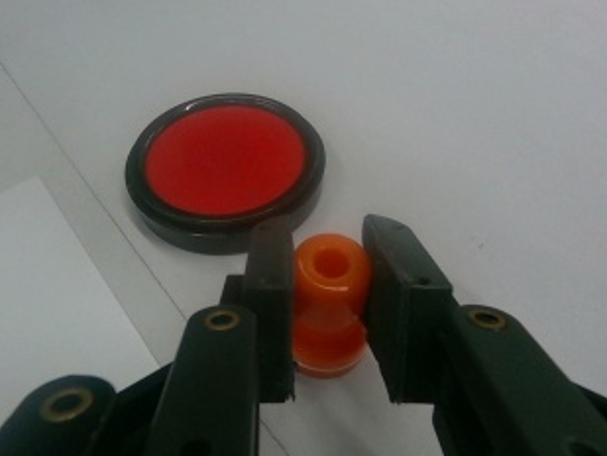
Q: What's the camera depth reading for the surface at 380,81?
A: about 7.7 in
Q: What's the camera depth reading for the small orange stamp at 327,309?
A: about 3.5 in
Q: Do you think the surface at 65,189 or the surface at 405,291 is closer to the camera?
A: the surface at 405,291
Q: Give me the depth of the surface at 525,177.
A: about 6.2 in
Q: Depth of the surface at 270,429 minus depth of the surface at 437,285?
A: about 1.2 in
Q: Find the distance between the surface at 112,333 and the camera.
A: about 4.7 in
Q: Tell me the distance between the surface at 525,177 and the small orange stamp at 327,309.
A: about 4.3 in
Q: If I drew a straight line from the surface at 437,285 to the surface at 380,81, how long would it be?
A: about 5.7 in
